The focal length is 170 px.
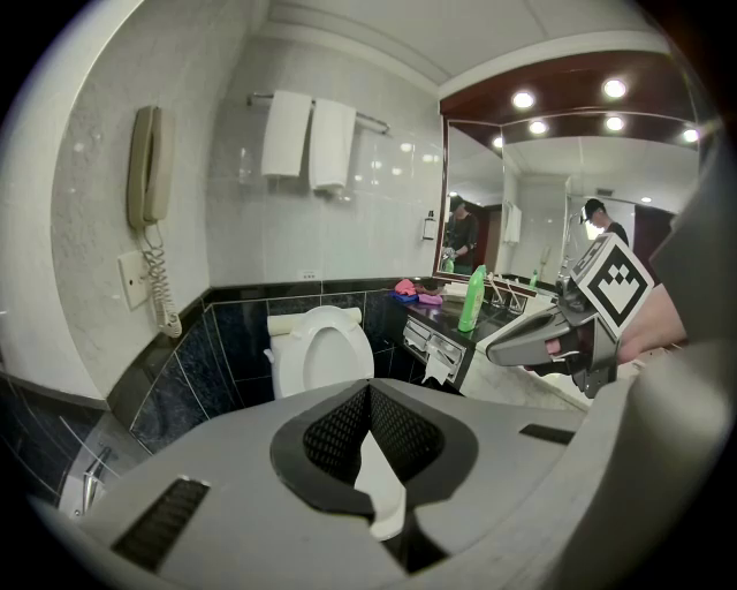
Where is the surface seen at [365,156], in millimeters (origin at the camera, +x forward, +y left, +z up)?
(664, 5, 628)

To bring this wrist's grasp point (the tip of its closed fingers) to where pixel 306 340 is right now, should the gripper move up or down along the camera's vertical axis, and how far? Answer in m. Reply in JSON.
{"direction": "down", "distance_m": 0.095}

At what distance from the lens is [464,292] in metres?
0.899

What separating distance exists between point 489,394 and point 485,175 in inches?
58.94

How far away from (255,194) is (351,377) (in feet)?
2.581

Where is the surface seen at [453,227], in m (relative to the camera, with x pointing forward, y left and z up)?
(1.028, -0.563, 0.442)

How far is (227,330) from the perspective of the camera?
0.615m

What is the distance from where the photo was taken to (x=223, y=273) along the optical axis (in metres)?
0.554

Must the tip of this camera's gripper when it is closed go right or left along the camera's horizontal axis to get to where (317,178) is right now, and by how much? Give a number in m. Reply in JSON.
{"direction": "left", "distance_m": 0.182}

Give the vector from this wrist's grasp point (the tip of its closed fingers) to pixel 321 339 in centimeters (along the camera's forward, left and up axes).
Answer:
(48.6, 16.7, -10.3)

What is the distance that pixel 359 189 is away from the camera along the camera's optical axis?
0.704m

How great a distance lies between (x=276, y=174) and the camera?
469 millimetres

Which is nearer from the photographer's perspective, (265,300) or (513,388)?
(513,388)

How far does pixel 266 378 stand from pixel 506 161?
7.416 ft

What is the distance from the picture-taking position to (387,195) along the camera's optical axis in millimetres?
772

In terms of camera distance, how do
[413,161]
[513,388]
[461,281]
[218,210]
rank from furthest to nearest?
[461,281] → [413,161] → [218,210] → [513,388]

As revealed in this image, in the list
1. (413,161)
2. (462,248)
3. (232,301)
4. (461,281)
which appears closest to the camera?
(232,301)

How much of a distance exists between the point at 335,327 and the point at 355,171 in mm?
663

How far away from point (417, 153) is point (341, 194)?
1.703ft

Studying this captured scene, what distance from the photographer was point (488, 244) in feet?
3.732

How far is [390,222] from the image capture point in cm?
82.8

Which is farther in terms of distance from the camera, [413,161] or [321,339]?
[413,161]

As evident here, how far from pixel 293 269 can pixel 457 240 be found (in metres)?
1.029

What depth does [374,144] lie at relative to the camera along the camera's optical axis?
66.2 cm

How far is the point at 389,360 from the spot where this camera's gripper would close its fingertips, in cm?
110.8

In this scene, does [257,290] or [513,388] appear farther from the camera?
[257,290]

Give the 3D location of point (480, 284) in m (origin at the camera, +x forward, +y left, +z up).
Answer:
(0.530, -0.387, 0.038)
